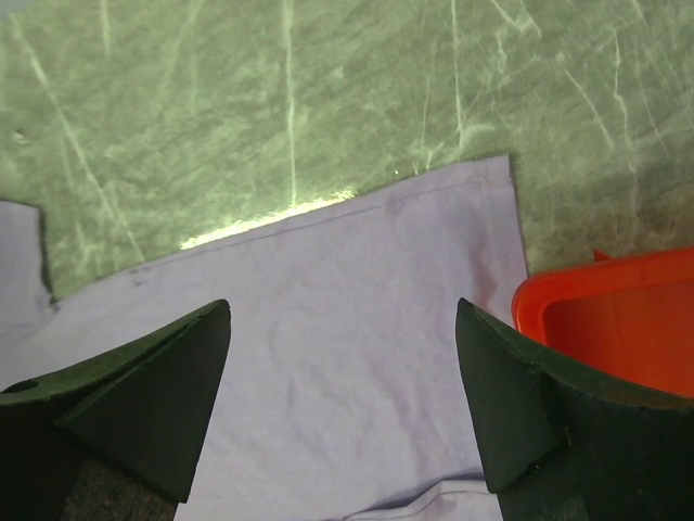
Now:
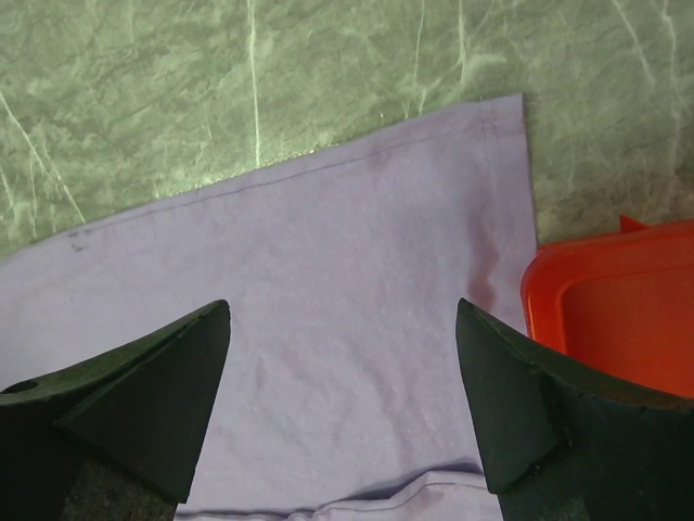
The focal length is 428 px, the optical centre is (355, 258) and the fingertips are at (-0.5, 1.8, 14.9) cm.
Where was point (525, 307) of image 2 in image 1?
[515, 321]
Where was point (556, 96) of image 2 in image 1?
[536, 155]
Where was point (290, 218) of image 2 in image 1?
[320, 256]
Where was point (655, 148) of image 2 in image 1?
[619, 195]
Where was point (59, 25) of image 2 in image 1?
[135, 104]
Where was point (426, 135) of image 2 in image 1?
[432, 187]
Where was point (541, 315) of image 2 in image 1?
[528, 326]
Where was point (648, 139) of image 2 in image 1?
[613, 188]
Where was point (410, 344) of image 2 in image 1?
[423, 363]
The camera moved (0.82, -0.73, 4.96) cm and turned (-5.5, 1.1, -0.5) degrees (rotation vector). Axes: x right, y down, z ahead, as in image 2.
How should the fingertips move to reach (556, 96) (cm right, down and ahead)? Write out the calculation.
Match in image 1: (536, 155)
Lens distortion: small
With the camera's turn undone = (536, 155) rotated by (5.5, -1.1, 0.5) degrees = (532, 113)
Shift in x = 532 − 556 = -24 px
Pixels from centre = 532 − 355 = 177 px
Depth = (focal length × move right − pixels from centre × move ahead) ÷ shift = (428 × 0.82 − 177 × 4.96) ÷ (-24) = (350.96 − 877.92) ÷ (-24) = -526.96 ÷ (-24) = 22.0 cm
Right of the camera ≈ 10.5 cm
Down from the camera ≈ -8.4 cm
Offset = (right, down, depth) − fingertips = (10.5, -8.4, 22.0) − (-0.5, 1.8, 14.9) = (11.0, -10.2, 7.1) cm
If I closed now, would that point be between the fingertips? no
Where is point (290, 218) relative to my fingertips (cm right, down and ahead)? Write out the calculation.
Match in image 1: (320, 256)
Lens distortion: small
With the camera's turn undone = (320, 256) rotated by (5.5, -1.1, 0.5) degrees = (312, 214)
Shift in x = 312 − 290 = 22 px
Pixels from centre = 312 − 355 = -43 px
Depth = (focal length × move right − pixels from centre × move ahead) ÷ shift = (428 × 0.82 − (-43) × 4.96) ÷ 22 = (350.96 − (-213.28)) ÷ 22 = 564.24 ÷ 22 = 25.6 cm
Right of the camera = (x − centre x) × depth ÷ focal length = (290 − 355) × 25.6 ÷ 428 = -3.9 cm
Down from the camera = (y − centre y) × depth ÷ focal length = (218 − 258) × 25.6 ÷ 428 = -2.4 cm
Offset = (right, down, depth) − fingertips = (-3.9, -2.4, 25.6) − (-0.5, 1.8, 14.9) = (-3.4, -4.2, 10.7) cm
If I closed now, would that point be between the fingertips? no
